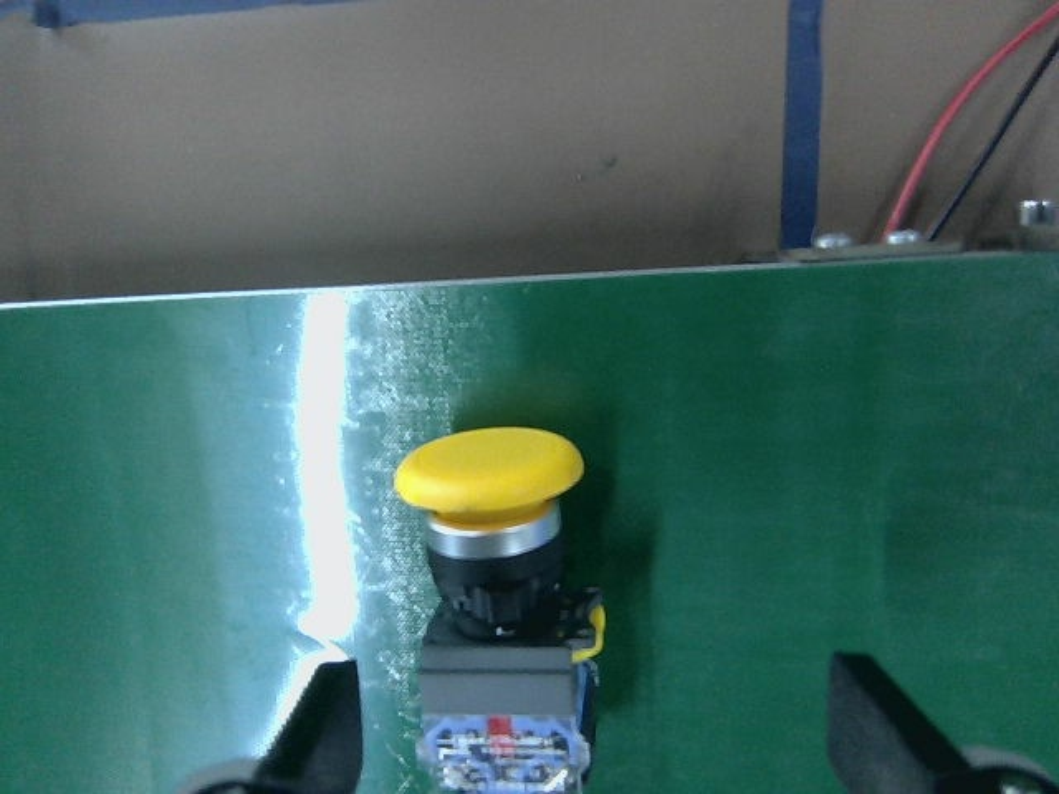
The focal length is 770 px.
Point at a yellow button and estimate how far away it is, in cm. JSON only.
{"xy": [490, 478], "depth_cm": 15.6}
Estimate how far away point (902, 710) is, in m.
0.122
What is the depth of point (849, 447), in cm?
17.0
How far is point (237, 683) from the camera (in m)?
0.202
